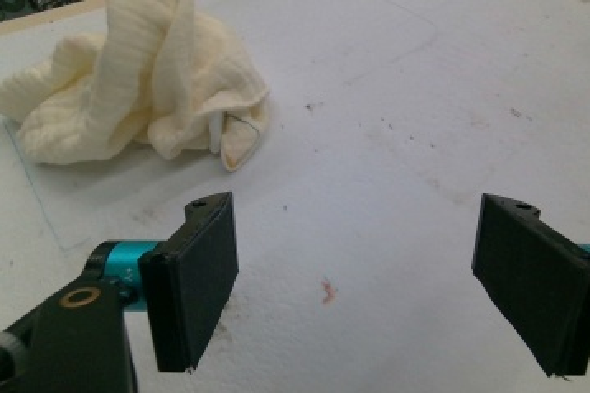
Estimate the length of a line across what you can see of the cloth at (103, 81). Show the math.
True span ≈ 15.9 cm
Edges: (4, 79), (268, 86)
Apparent span = sqrt((268 - 4)^2 + (86 - 79)^2) = 264 px
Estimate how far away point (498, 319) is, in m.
0.163
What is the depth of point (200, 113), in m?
0.193
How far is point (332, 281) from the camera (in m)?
0.173
